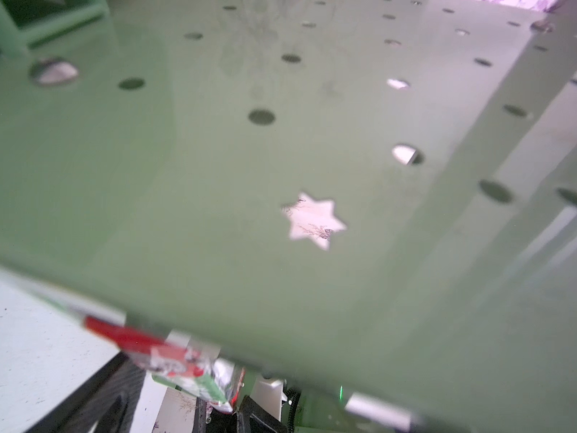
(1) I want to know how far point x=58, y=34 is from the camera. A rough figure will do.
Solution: 0.06 m.
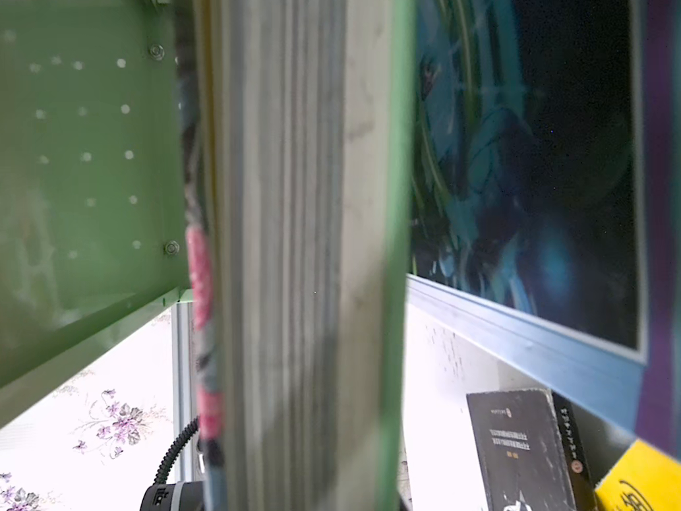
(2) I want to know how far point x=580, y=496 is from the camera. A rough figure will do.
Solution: 0.27 m.
